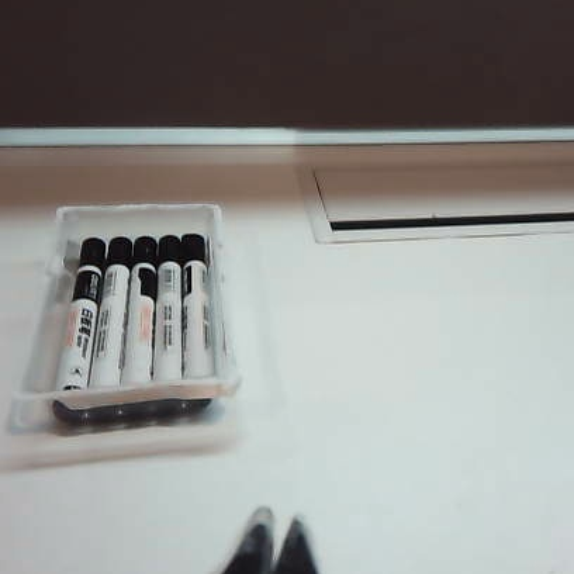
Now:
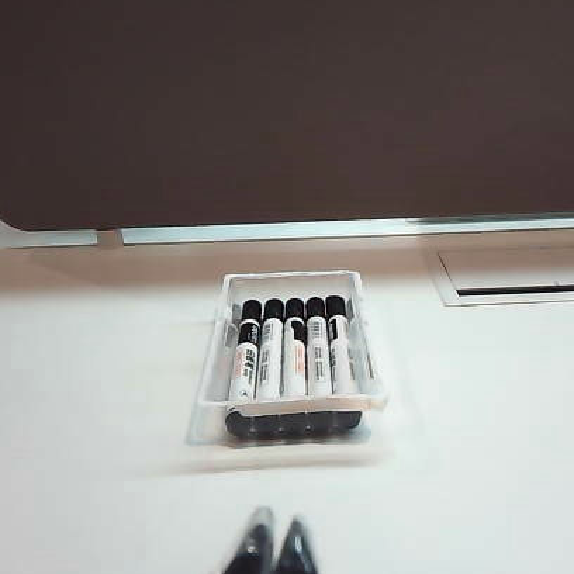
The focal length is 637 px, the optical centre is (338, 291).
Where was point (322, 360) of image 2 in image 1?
[172, 323]
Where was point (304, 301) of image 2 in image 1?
[156, 240]
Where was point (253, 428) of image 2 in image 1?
[87, 414]
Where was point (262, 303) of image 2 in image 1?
[106, 242]
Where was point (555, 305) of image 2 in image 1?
[430, 243]
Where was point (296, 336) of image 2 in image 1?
[143, 290]
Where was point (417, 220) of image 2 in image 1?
[291, 129]
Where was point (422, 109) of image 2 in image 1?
[298, 3]
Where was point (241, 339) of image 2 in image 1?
[76, 294]
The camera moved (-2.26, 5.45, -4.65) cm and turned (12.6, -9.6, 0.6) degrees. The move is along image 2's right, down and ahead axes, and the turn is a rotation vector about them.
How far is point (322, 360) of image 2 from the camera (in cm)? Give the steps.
In image 1: (172, 323)
Lens distortion: small
Without the rotation = (172, 323) rotated by (-12.6, 9.6, -0.6) degrees = (280, 466)
Disparity in y = 466 − 360 = 106 px
Pixels from centre = 466 − 291 = 175 px
Depth = (focal length × move down − pixels from centre × move ahead) / disparity = (637 × 5.45 − 175 × (-4.65)) / 106 = (3471.65 − (-813.75)) / 106 = 4285.4 / 106 = 40.4 cm
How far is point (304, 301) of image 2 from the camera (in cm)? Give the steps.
In image 1: (156, 240)
Lens distortion: small
Without the rotation = (156, 240) rotated by (-12.6, 9.6, -0.6) degrees = (267, 382)
Disparity in y = 382 − 301 = 81 px
Pixels from centre = 382 − 291 = 91 px
Depth = (focal length × move down − pixels from centre × move ahead) / disparity = (637 × 5.45 − 91 × (-4.65)) / 81 = (3471.65 − (-423.15)) / 81 = 3894.8 / 81 = 48.1 cm
